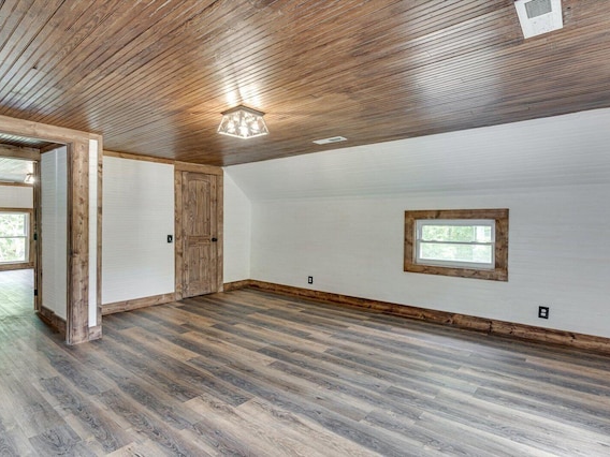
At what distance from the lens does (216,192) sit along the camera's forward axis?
251 inches

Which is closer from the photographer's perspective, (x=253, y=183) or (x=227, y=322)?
(x=227, y=322)

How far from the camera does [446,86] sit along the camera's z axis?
2578 mm

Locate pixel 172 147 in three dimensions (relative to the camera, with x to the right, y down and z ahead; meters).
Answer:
(-1.80, -1.10, 4.73)

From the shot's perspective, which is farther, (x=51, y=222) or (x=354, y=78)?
(x=51, y=222)

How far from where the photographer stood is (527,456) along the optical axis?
6.62ft

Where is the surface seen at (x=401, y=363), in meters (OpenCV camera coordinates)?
(0.92, 1.29, 3.34)

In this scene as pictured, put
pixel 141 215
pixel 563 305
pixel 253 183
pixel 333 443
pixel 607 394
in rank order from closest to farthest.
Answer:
1. pixel 333 443
2. pixel 607 394
3. pixel 563 305
4. pixel 141 215
5. pixel 253 183

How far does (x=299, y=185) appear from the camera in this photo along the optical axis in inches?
227

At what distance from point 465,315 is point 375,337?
1358 millimetres

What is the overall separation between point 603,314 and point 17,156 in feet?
24.1

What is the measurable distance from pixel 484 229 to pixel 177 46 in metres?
4.09

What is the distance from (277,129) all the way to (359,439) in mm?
2918

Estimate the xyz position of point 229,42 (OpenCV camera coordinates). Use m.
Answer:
(-0.43, -1.06, 1.98)

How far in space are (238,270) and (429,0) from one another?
5879 millimetres

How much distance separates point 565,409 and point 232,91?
3.43 metres

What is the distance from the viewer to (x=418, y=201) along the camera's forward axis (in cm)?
496

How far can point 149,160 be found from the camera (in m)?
5.38

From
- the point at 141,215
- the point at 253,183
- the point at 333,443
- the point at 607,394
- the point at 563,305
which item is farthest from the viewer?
the point at 253,183

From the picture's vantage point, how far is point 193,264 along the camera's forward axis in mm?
6070

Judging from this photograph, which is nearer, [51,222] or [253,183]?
[51,222]

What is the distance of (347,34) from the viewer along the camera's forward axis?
189 cm

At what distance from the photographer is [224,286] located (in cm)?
655
